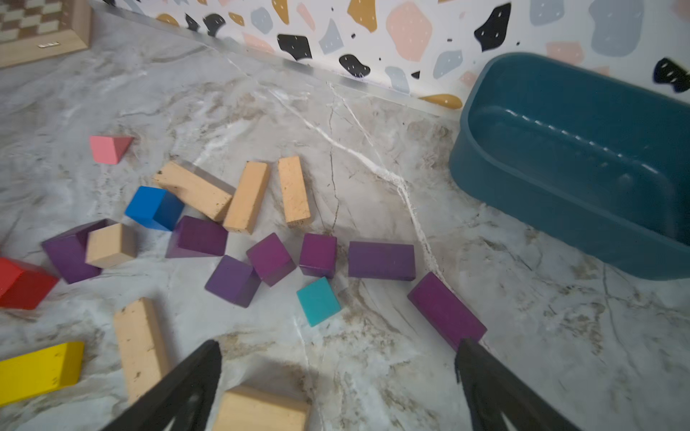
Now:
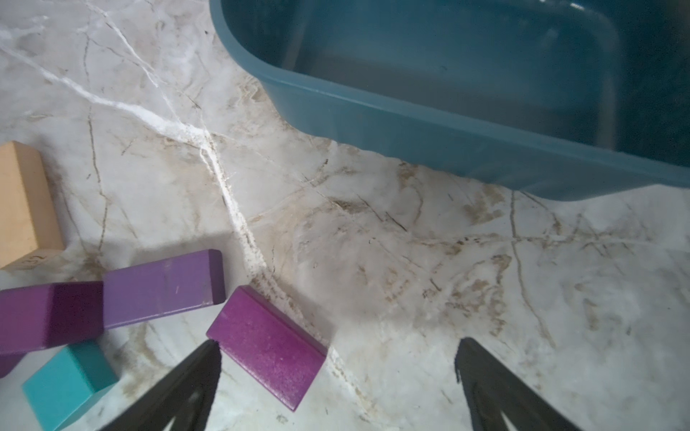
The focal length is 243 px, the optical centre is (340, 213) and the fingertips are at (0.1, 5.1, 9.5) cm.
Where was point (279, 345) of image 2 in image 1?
[459, 314]
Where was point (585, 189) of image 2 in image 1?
[656, 273]
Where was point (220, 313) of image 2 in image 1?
[417, 285]
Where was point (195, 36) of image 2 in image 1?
[397, 124]
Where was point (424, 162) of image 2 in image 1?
[547, 230]
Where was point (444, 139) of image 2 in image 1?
[577, 218]
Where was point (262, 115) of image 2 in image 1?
[437, 177]
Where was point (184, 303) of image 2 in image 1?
[396, 272]
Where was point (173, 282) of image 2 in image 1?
[391, 258]
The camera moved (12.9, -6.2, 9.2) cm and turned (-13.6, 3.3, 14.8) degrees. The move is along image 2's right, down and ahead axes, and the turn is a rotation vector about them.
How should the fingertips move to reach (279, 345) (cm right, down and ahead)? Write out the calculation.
Same point in image 1: (459, 314)
Lens distortion: small
With the camera's turn undone = (459, 314) rotated by (13.6, -3.3, -14.8) degrees = (450, 222)
Parallax in x = 450 - 279 = 171 px
Pixels from centre = 450 - 340 = 110 px
Depth = (focal length * move right - pixels from centre * move ahead) / parallax = (243 * 12.9 - 110 * 9.2) / 171 = (3134.7 - 1012) / 171 = 2122.7 / 171 = 12.4 cm
Right of the camera ~ -3.1 cm
Down from the camera ~ 6.3 cm
From the fingertips = (right, down, depth) - fingertips = (-3.1, 6.3, 12.4) - (0.1, 5.1, 9.5) = (-3.2, 1.2, 2.9) cm
Between the fingers? no
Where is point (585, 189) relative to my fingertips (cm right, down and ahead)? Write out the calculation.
Same point in image 1: (656, 273)
Lens distortion: small, but non-square pixels can throw off triangulation
Depth ~ 11.9 cm
Right of the camera = (x - centre x) * depth / focal length = (585 - 340) * 11.9 / 243 = 12.0 cm
Down from the camera = (y - centre y) * depth / focal length = (189 - 213) * 11.9 / 243 = -1.2 cm
From the fingertips = (right, down, depth) - fingertips = (12.0, -1.2, 11.9) - (0.1, 5.1, 9.5) = (11.9, -6.3, 2.4) cm
Between the fingers? no
